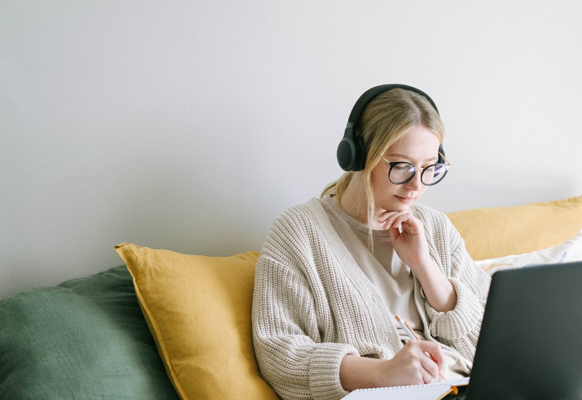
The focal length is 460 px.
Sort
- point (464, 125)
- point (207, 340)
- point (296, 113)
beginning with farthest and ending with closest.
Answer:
1. point (464, 125)
2. point (296, 113)
3. point (207, 340)

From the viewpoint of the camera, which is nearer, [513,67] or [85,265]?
[85,265]

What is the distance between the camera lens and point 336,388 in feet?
3.27

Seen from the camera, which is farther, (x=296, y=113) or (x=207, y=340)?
(x=296, y=113)

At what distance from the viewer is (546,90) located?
80.6 inches

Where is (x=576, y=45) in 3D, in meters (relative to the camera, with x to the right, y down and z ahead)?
(1.27, -0.68, 2.05)

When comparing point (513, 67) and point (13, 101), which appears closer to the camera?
point (13, 101)

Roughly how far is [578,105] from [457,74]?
2.27 feet

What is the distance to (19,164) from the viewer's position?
47.1 inches

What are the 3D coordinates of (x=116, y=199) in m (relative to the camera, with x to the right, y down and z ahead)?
(-0.50, 0.00, 1.33)

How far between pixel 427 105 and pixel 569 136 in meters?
1.27

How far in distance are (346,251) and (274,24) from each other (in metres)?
0.79

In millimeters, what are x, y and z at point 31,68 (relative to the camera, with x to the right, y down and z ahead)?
(-666, -337, 1188)

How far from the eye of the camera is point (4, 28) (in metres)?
1.15

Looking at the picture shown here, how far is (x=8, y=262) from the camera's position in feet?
3.94

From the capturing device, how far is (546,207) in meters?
1.97

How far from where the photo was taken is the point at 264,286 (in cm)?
117

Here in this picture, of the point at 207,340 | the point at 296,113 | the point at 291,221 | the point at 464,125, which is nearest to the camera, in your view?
the point at 207,340

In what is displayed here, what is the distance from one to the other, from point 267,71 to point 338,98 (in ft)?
0.96

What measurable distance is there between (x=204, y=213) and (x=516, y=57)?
1473 mm

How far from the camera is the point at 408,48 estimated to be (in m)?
1.77

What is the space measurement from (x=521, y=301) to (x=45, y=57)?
1219 mm

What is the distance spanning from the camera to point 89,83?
49.6 inches
